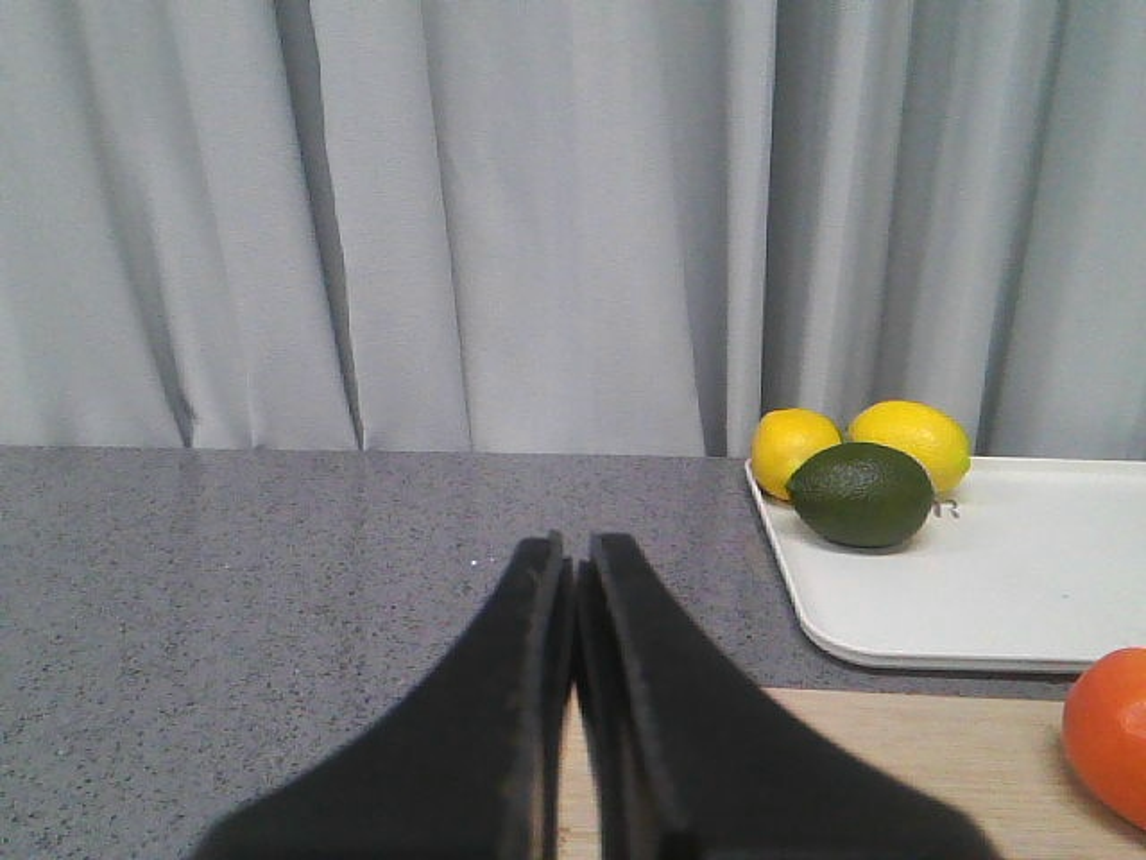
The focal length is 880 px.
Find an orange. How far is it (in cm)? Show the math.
Pixel: (1103, 715)
Opposite edges: (1103, 656), (1103, 801)
Size in pixels = 801 − 656 = 145 px
True size ≈ 5.3 cm
Depth = focal length × true size / size in pixels = 880 × 5.3 / 145 = 32.2 cm
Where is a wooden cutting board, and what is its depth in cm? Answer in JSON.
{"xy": [985, 756], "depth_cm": 36.2}
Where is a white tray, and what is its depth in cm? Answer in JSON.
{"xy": [1025, 583], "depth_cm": 51.8}
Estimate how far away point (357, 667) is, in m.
0.439
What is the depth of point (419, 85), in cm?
61.2
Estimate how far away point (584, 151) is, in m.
0.632
